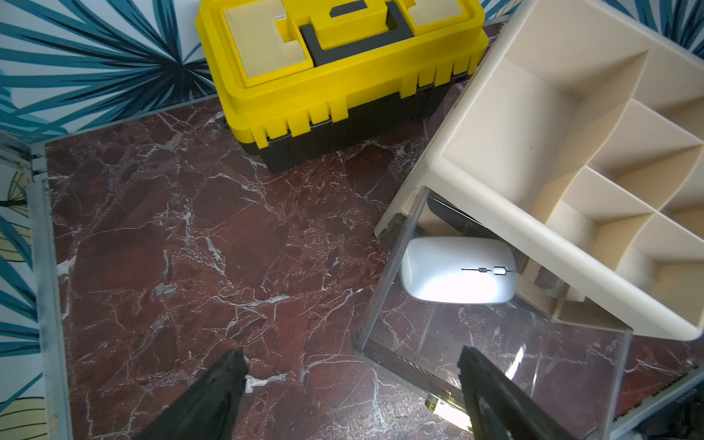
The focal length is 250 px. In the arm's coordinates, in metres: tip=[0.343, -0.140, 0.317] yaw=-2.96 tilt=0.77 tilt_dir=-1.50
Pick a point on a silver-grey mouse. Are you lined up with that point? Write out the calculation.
Silver-grey mouse: at (453, 269)
Going straight down, the gripper lands at: (331, 313)
Offset right in the image ≈ 0.102 m
Offset up in the image ≈ 0.043 m
Image right, in the arm's axes = (cos(yaw), sin(yaw)) = (cos(-2.96), sin(-2.96)) = (-0.984, -0.181)
Image up, in the arm's axes = (-sin(yaw), cos(yaw)) = (0.181, -0.984)
Move = offset right · image right + offset up · image up = 0.102 · (-0.984, -0.181) + 0.043 · (0.181, -0.984) = (-0.093, -0.061) m
Target = tip + move = (0.343, -0.140) + (-0.093, -0.061) = (0.250, -0.201) m
Distance to move = √((-0.093)² + (-0.061)²) = 0.111 m
Lined up (within 0.02 m)? 0.111 ≥ 0.02, so no
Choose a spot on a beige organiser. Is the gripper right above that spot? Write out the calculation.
Beige organiser: at (578, 58)
Going straight down, the gripper lands at: (331, 313)
Offset right in the image ≈ 0.202 m
Offset up in the image ≈ 0.206 m
Image right, in the arm's axes = (cos(yaw), sin(yaw)) = (cos(-2.96), sin(-2.96)) = (-0.984, -0.181)
Image up, in the arm's axes = (-sin(yaw), cos(yaw)) = (0.181, -0.984)
Move = offset right · image right + offset up · image up = 0.202 · (-0.984, -0.181) + 0.206 · (0.181, -0.984) = (-0.161, -0.239) m
Target = tip + move = (0.343, -0.140) + (-0.161, -0.239) = (0.182, -0.379) m
Distance to move = √((-0.161)² + (-0.239)²) = 0.288 m
Lined up (within 0.02 m)? 0.288 ≥ 0.02, so no
